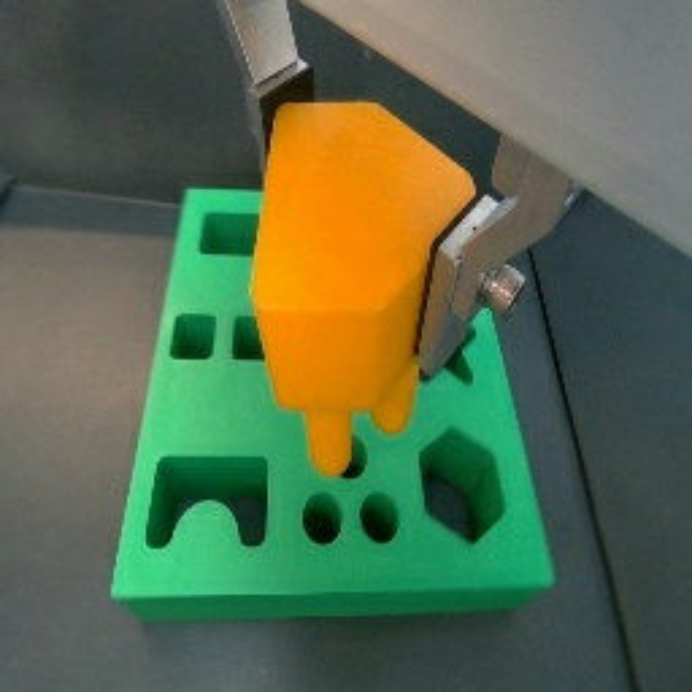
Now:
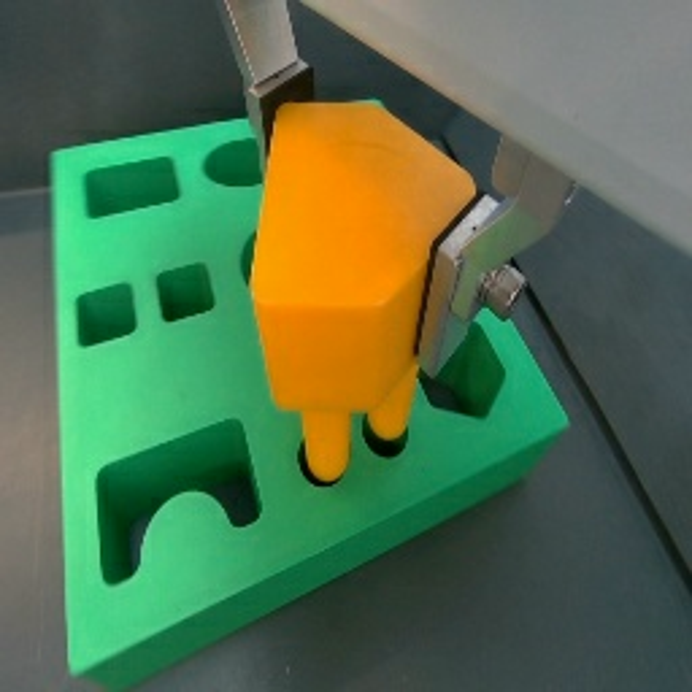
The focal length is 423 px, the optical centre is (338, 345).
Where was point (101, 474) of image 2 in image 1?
[161, 461]
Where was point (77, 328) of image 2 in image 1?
[171, 341]
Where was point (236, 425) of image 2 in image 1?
[264, 463]
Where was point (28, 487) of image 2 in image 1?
[118, 441]
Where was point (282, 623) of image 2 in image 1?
[268, 632]
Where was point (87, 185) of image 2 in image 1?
[204, 224]
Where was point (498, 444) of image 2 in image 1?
[477, 572]
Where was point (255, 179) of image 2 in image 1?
hidden
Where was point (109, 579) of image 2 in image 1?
[149, 541]
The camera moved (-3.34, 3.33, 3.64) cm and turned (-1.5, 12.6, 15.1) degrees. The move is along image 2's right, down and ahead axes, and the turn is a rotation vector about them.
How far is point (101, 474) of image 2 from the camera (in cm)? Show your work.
In image 1: (161, 461)
Lens distortion: small, but non-square pixels can throw off triangulation
Estimated depth ≈ 17.6 cm
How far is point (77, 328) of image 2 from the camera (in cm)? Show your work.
In image 1: (171, 341)
Lens distortion: small
Corrected for the turn = (171, 341) rotated by (1.5, -12.6, -15.1) degrees = (57, 391)
Disparity in y = 391 − 328 = 63 px
Pixels from centre = 391 − 345 = 46 px
Depth = (focal length × move down − pixels from centre × move ahead) ÷ disparity = (423 × 3.33 − 46 × 3.64) ÷ 63 = (1408.59 − 167.44) ÷ 63 = 1241.15 ÷ 63 = 19.7 cm
